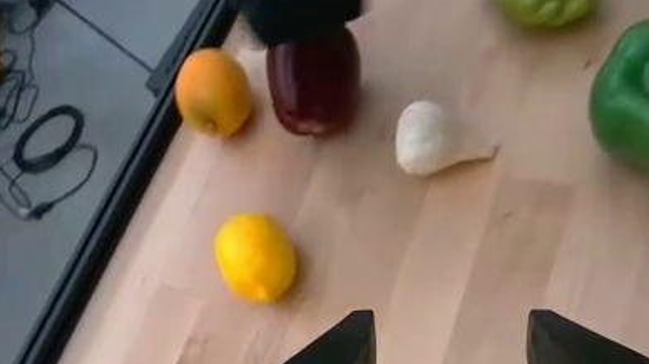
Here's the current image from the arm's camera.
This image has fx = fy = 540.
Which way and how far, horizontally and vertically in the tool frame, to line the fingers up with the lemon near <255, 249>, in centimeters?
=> 11 centimeters left and 6 centimeters down
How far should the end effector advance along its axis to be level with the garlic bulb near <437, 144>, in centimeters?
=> 25 centimeters
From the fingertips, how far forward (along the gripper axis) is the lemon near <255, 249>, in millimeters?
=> 231 millimeters
